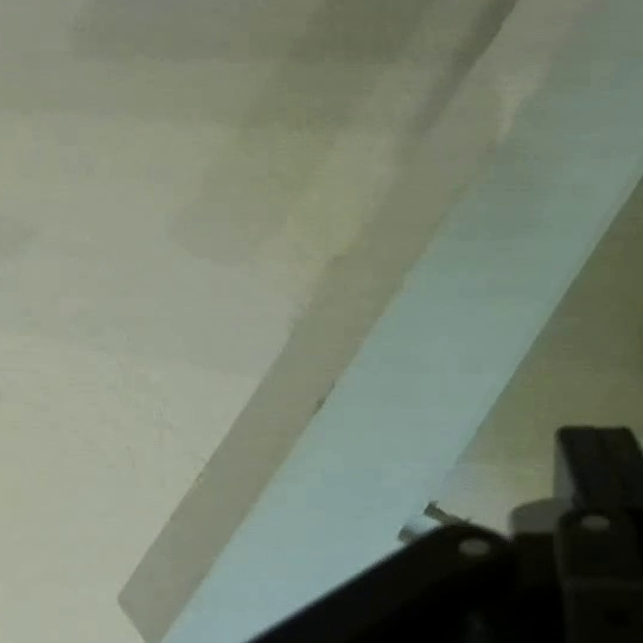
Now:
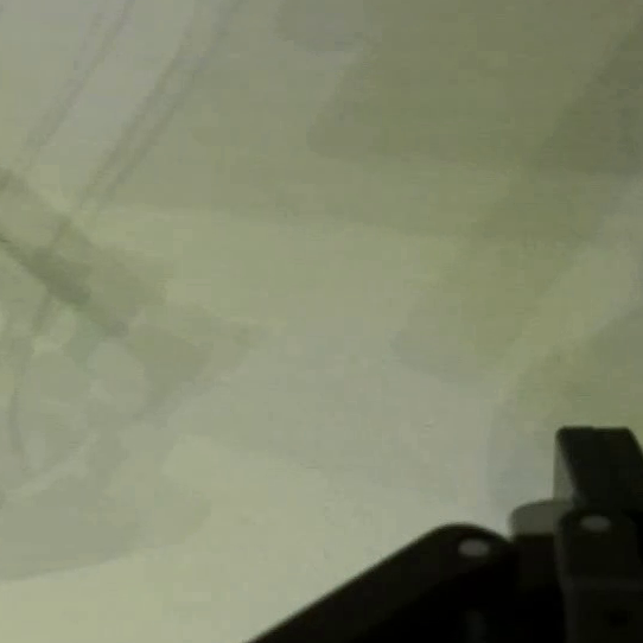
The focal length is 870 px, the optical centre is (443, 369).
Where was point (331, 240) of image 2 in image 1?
[103, 134]
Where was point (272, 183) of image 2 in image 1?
[41, 81]
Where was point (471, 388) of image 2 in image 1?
[248, 269]
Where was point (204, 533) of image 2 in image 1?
out of view
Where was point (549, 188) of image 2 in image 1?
[310, 78]
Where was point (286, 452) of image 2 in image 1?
[73, 339]
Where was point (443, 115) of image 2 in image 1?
[205, 12]
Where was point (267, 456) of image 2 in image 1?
[55, 343]
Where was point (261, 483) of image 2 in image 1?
[51, 370]
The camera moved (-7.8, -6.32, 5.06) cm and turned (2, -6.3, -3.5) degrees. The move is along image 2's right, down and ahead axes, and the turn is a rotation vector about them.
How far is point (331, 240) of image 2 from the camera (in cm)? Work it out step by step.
Same point in image 1: (103, 134)
Lens distortion: small
Without the rotation = (103, 134) rotated by (-2, 6.3, 3.5) degrees = (225, 157)
Shift in x = 225 - 331 = -106 px
Pixels from centre = 225 - 443 = -218 px
Depth = (focal length · move right - pixels from centre · move ahead) / shift = (870 · (-7.8) - (-218) · 5.06) / (-106) = (-6786 - (-1103.08)) / (-106) = -5682.92 / (-106) = 53.6 cm
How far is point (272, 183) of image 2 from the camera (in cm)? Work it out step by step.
Same point in image 1: (41, 81)
Lens distortion: small
Without the rotation = (41, 81) rotated by (-2, 6.3, 3.5) degrees = (172, 106)
Shift in x = 172 - 272 = -100 px
Pixels from centre = 172 - 443 = -271 px
Depth = (focal length · move right - pixels from centre · move ahead) / shift = (870 · (-7.8) - (-271) · 5.06) / (-100) = (-6786 - (-1371.26)) / (-100) = -5414.74 / (-100) = 54.1 cm
